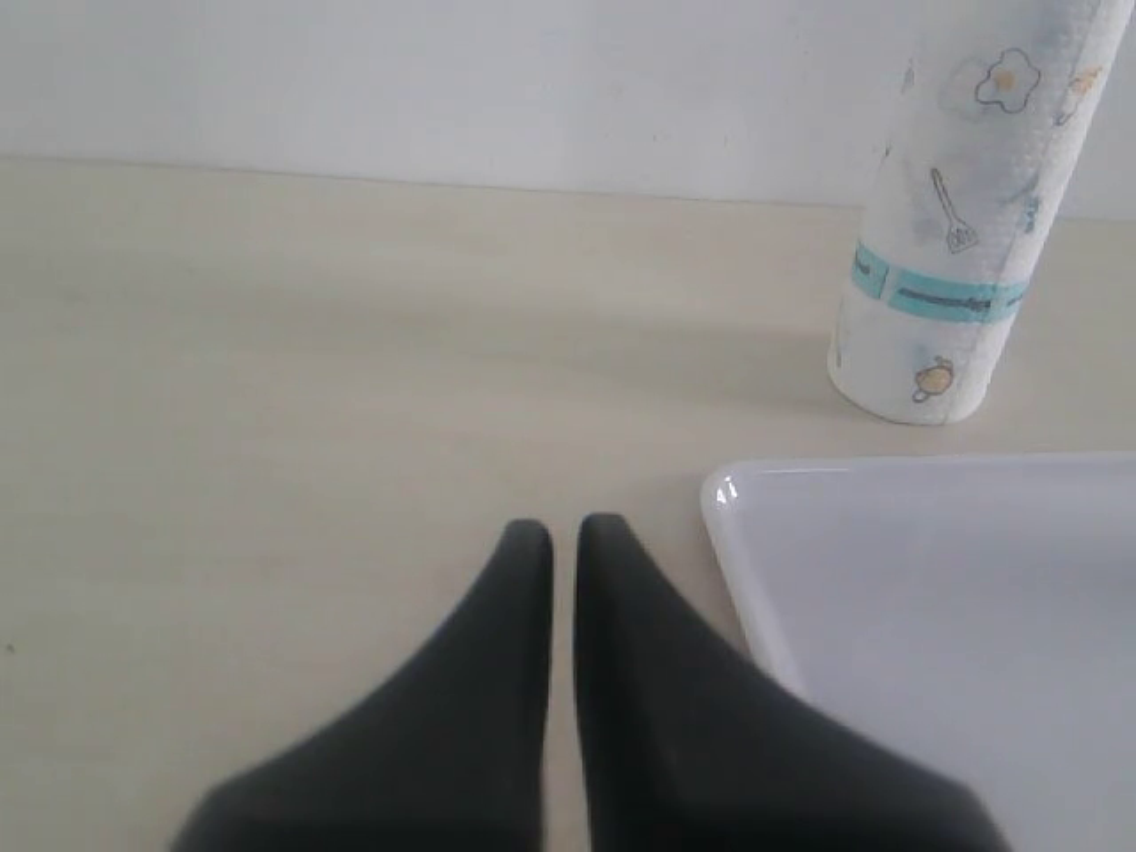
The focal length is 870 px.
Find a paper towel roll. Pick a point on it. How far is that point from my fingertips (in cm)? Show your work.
Where the fingertips would meet: pixel (576, 619), depth: about 12.0 cm
Paper towel roll: pixel (959, 213), depth: about 39.0 cm
Forward = object depth - fingertip depth = 39.0 - 12.0 = 27.0 cm
Right of the fingertips: about 17.3 cm
Down from the fingertips: about -10.8 cm
Distance = sqrt(forward^2 + right^2 + down^2) = sqrt(27.0^2 + 17.3^2 + (-10.8)^2) = 33.8 cm
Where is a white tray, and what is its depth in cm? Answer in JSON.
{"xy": [959, 606], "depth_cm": 33.3}
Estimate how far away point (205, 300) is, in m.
0.494
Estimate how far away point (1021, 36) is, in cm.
34.9
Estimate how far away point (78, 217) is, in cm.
56.8
